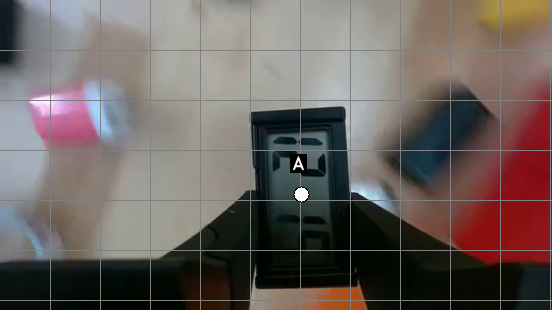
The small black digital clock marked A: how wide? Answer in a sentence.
Side to side, the width of the small black digital clock marked A is about 3.1 centimetres.
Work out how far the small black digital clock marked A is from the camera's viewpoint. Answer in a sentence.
The small black digital clock marked A sits 9.3 centimetres from the camera.
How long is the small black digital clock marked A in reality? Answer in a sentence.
At full length, the small black digital clock marked A measures close to 5.8 centimetres.
